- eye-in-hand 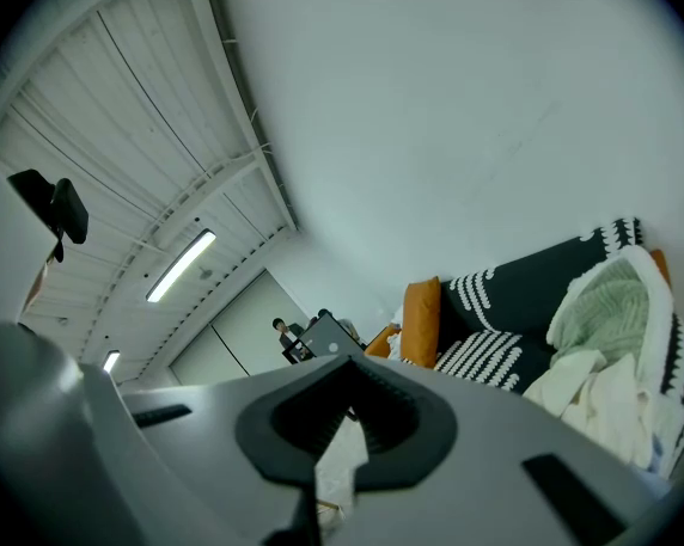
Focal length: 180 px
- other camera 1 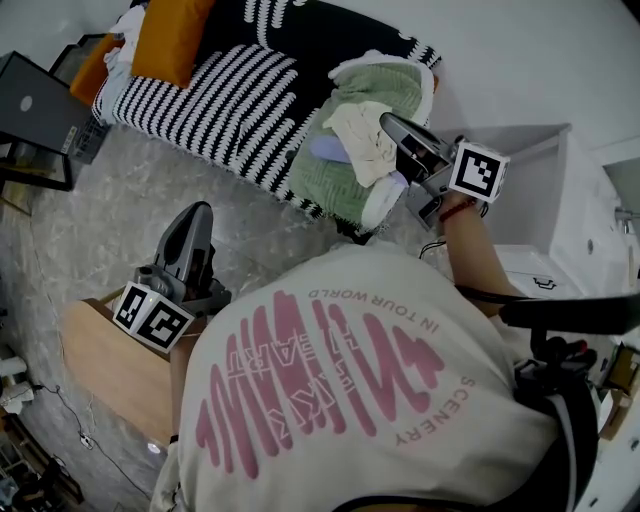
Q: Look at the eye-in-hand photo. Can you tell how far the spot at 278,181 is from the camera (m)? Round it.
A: 1.9
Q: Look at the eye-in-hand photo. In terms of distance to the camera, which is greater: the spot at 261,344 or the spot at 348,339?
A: spot at 261,344
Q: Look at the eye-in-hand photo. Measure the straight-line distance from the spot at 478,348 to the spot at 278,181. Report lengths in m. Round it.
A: 2.3
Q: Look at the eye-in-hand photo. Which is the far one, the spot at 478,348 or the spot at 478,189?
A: spot at 478,348
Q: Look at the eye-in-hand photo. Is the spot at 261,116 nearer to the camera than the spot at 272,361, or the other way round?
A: spot at 261,116
